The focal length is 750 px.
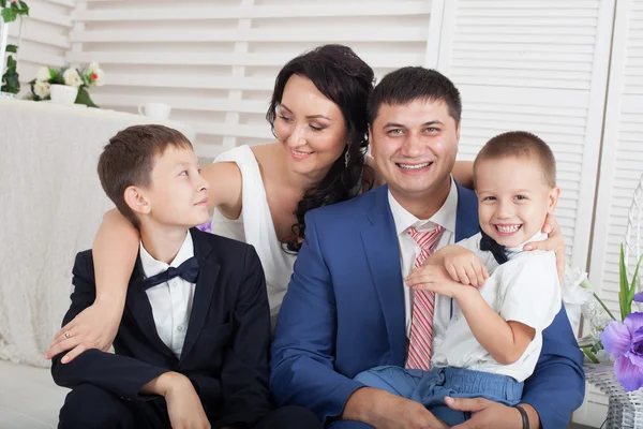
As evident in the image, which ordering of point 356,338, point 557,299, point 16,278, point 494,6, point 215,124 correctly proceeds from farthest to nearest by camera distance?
point 215,124, point 494,6, point 16,278, point 356,338, point 557,299

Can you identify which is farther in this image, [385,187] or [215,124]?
[215,124]

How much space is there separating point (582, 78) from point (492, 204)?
171 cm

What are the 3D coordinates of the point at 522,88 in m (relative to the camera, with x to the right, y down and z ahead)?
(0.83, -0.52, 3.12)

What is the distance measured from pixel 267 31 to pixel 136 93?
3.07 ft

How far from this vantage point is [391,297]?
1.77 m

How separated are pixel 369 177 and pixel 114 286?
849 millimetres

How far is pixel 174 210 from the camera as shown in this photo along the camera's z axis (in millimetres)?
1728

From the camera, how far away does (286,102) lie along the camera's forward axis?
1990 millimetres

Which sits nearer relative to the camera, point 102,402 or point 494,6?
point 102,402

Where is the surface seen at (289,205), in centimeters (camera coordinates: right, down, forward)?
(-9, -3, 216)

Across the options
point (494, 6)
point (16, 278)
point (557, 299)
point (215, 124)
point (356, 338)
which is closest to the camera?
point (557, 299)

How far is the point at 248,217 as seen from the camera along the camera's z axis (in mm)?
2117

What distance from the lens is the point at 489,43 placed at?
3203 mm

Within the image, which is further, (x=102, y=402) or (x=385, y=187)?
(x=385, y=187)

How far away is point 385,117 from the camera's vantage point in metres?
1.82

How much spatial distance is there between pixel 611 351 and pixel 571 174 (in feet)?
5.42

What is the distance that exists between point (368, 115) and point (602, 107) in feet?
4.80

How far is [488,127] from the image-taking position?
3.17 meters

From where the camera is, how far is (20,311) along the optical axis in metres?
2.69

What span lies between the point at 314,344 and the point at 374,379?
18 centimetres

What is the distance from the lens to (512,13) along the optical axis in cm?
316

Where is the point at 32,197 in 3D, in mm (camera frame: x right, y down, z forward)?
(-1041, -60, 2709)
